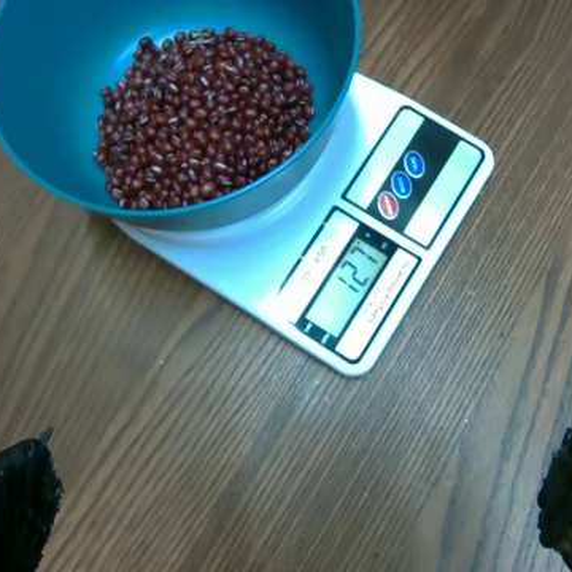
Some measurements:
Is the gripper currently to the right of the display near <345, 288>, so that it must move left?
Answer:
No.
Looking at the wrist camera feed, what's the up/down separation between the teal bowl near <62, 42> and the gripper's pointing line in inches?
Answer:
2.8 in up.
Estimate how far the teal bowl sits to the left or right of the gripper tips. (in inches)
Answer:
5.0 in left.
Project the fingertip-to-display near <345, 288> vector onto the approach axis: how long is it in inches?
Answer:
6.9 in.
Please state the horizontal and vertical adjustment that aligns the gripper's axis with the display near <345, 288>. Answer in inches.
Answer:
0.8 in right, 1.9 in down.
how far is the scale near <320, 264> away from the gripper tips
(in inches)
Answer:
7.4 in.
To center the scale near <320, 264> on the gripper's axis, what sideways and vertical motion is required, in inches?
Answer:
0.2 in right, 1.5 in down.
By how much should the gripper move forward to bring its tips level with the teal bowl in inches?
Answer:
8.7 in.
